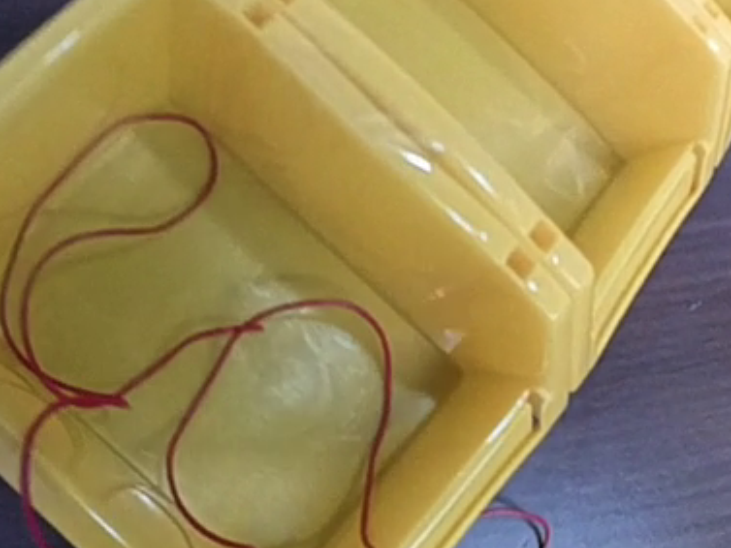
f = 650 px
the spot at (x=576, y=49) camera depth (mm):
238
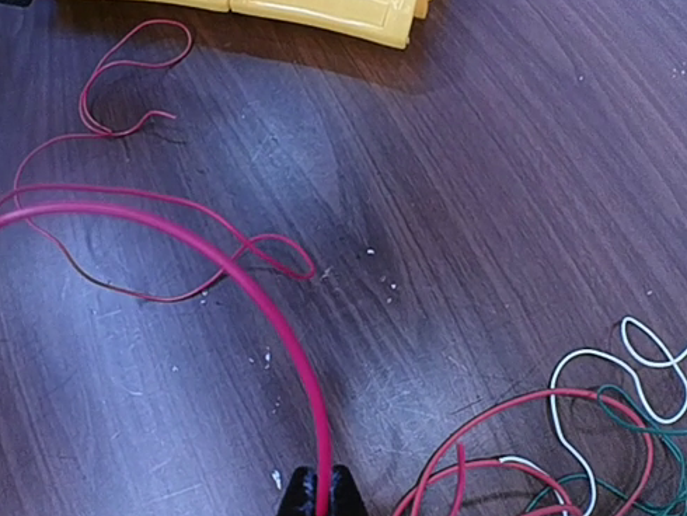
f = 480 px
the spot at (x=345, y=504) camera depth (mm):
78
